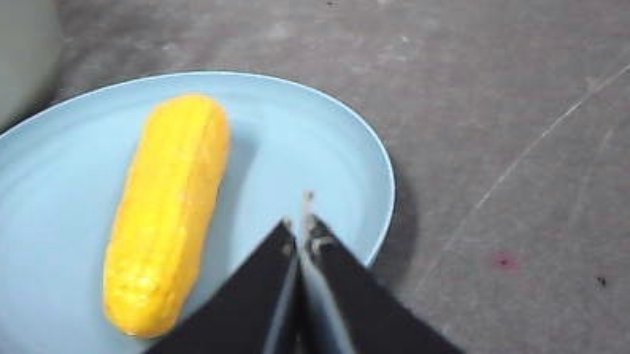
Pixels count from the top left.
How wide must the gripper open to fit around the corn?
About 0.035m across.
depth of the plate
0.320m or so.
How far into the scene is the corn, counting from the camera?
It's about 0.293m away.
